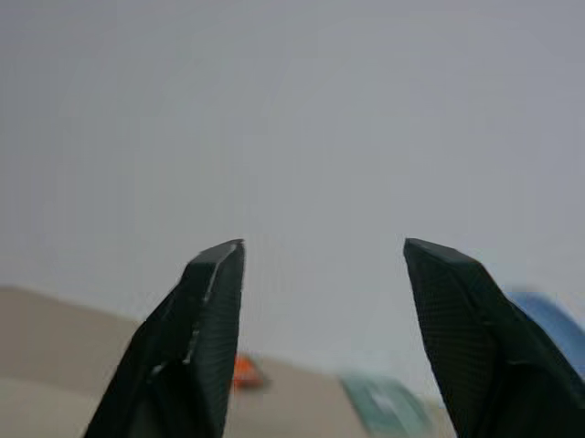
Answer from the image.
Depth order question: does the spot at (150, 326) come after the spot at (536, 154) going away from the camera? Answer yes or no. Answer: no
Which one is more distant from the lens: the spot at (340, 386) or the spot at (465, 416)? Answer: the spot at (340, 386)
How much distance lies between the spot at (465, 416) and the spot at (468, 281), point to point? Give it in mm. Answer: 26 mm
what's the real distance the spot at (150, 326) to the spot at (207, 280)
Give it in mm. Answer: 13 mm
